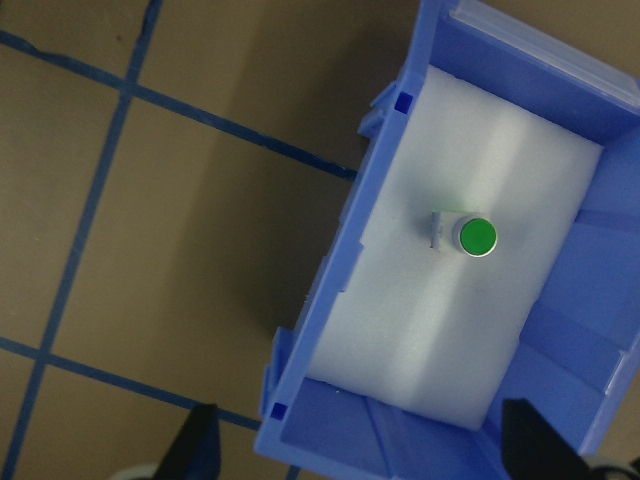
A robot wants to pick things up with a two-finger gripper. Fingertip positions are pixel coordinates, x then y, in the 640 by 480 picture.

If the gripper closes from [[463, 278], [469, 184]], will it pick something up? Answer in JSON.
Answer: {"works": true}

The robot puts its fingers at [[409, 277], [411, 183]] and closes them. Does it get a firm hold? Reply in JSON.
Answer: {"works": false, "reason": "misses"}

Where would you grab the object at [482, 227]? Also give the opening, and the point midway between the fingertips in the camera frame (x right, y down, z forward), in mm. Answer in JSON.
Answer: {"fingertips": [[449, 271], [473, 193]], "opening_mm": 65, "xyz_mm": [111, -5, 374]}

